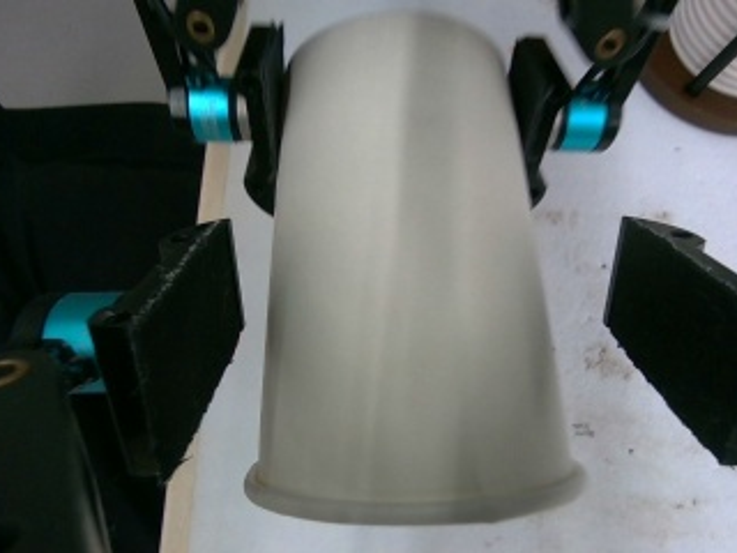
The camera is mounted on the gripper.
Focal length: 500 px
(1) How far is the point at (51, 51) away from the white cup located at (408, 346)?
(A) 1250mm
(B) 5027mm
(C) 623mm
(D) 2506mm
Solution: A
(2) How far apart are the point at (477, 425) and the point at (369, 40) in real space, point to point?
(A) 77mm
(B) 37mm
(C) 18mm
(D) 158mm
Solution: A
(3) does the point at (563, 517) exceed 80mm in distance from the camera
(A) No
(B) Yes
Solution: B
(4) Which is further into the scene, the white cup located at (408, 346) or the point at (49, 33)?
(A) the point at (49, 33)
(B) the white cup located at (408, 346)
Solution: A
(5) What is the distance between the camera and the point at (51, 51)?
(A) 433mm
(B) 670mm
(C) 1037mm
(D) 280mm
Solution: C
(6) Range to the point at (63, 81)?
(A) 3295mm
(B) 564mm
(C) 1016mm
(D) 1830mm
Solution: C
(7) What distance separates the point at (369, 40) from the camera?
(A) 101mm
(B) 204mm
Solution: A
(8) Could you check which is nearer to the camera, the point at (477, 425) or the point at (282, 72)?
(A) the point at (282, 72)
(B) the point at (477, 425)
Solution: B
